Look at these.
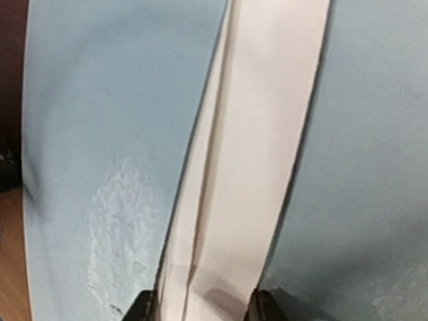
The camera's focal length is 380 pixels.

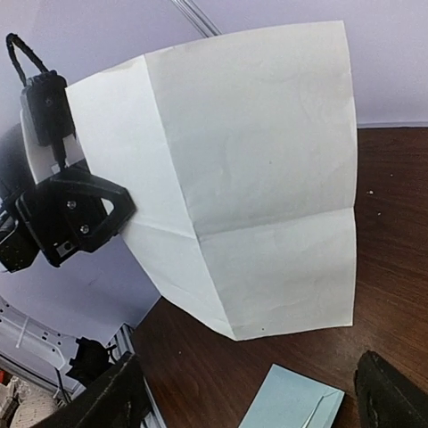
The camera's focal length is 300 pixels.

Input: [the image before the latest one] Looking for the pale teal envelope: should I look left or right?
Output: left
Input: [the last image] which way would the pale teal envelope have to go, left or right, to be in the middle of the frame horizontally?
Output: left
